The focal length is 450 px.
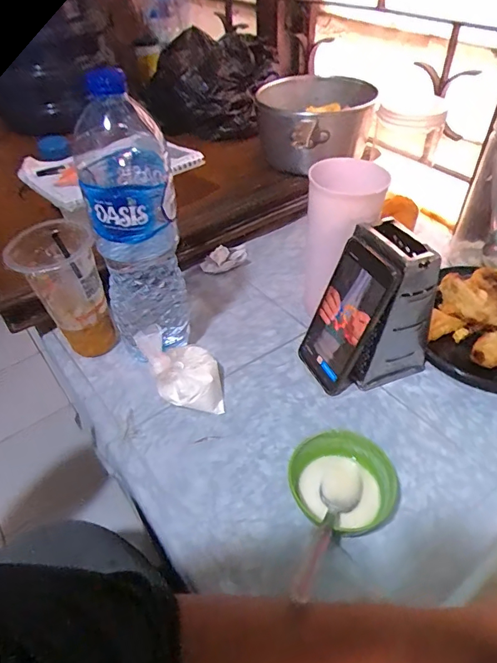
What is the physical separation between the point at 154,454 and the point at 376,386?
262 mm

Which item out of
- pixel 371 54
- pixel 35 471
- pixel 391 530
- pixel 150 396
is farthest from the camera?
pixel 35 471

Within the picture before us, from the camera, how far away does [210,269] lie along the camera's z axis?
2.233 feet

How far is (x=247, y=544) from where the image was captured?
0.402 metres

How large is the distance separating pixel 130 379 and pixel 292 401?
20.2 centimetres

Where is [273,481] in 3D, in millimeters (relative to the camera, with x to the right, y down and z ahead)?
(25, 149, 444)

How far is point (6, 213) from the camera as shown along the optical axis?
3.002ft

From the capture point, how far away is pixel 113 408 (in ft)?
1.691

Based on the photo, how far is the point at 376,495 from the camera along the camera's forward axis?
417 mm

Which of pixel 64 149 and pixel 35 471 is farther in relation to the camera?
pixel 35 471

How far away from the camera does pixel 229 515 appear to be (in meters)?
0.418

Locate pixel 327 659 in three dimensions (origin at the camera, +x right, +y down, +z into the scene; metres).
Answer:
(0.047, 0.195, 0.265)

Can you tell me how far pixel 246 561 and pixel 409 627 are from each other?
17.0cm

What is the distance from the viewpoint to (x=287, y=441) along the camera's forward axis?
1.565 ft

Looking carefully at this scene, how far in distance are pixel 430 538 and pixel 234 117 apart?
773 mm

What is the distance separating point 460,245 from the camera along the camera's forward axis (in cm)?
70.5

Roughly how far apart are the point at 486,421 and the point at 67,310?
0.483 meters

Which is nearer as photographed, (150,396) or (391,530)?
(391,530)

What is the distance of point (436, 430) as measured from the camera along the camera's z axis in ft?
1.573

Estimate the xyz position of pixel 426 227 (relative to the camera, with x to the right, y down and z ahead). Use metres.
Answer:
(0.313, -0.183, 0.788)

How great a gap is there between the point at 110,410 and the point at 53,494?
0.983 metres

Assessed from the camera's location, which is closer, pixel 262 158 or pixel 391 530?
pixel 391 530

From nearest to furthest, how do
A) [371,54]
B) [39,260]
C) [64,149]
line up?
[39,260] → [371,54] → [64,149]
